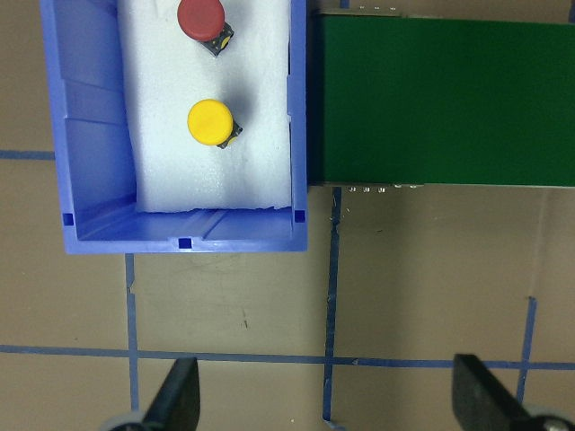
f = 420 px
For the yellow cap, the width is 38 millimeters.
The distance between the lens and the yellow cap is 355 millimeters.
